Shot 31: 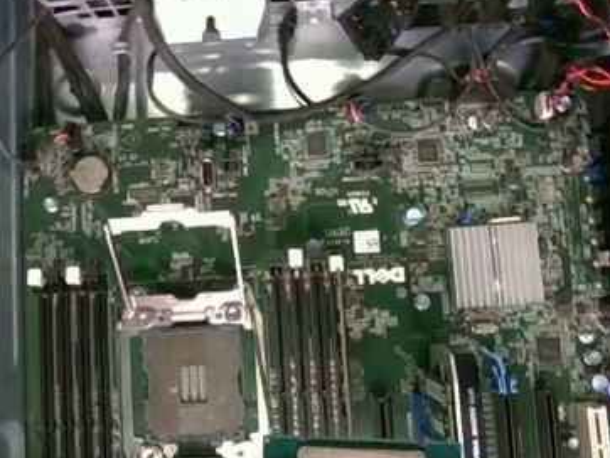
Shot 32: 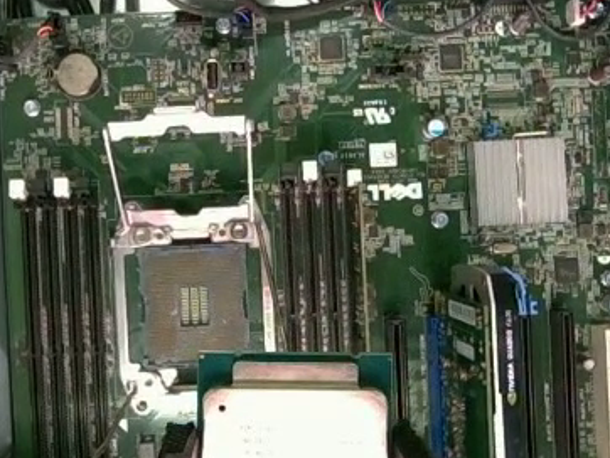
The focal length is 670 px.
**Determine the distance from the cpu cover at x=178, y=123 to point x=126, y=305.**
Around 0.098 m

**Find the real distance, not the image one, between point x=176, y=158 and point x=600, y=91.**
Around 0.211 m

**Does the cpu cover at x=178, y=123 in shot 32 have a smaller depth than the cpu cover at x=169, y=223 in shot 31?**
Yep

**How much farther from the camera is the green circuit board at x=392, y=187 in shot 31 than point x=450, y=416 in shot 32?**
0.048 m

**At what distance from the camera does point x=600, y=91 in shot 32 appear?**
Around 0.337 m

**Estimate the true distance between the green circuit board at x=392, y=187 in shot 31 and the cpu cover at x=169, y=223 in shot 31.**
Around 0.118 m

